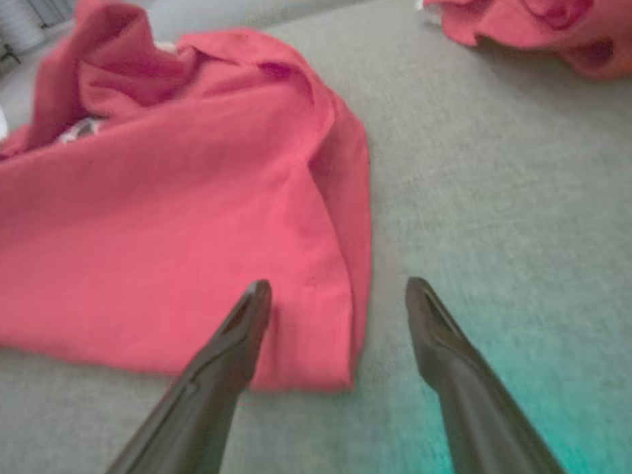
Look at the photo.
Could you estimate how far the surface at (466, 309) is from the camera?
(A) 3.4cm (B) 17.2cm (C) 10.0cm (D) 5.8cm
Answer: (C)
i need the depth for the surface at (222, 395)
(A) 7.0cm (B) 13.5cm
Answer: (A)
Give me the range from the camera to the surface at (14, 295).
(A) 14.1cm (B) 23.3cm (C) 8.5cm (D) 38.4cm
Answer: (A)
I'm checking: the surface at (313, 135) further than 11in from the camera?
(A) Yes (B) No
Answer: (B)
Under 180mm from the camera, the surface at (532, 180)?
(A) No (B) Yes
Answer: (B)
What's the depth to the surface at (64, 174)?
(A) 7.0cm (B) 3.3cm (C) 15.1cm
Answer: (C)
